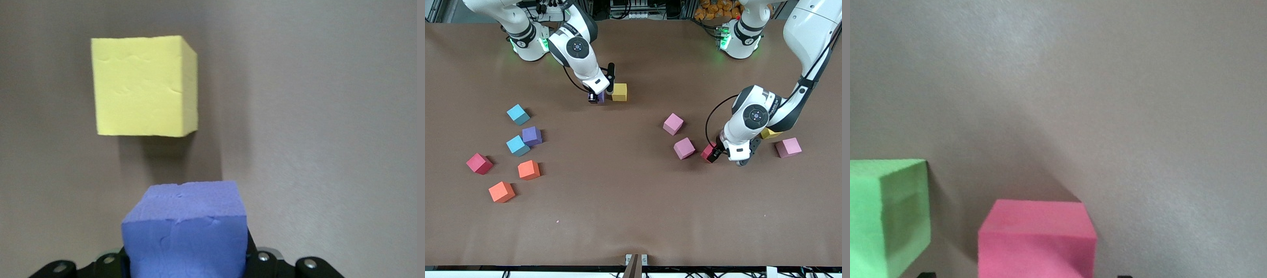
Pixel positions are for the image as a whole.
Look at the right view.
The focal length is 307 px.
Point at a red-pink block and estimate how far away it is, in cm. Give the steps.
Location: (1035, 268)
Opposite edges: (977, 267), (1093, 271)
Apparent size = √((1093 - 977)² + (271 - 267)²) = 116 px
Actual size ≈ 5.9 cm
Distance from the camera = focal length · actual size / apparent size = 307 · 5.9 / 116 = 15.6 cm
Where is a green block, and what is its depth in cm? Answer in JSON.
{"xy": [859, 223], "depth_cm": 15.2}
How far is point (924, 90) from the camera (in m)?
0.20
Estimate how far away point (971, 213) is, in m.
0.21
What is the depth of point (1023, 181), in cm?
20.9
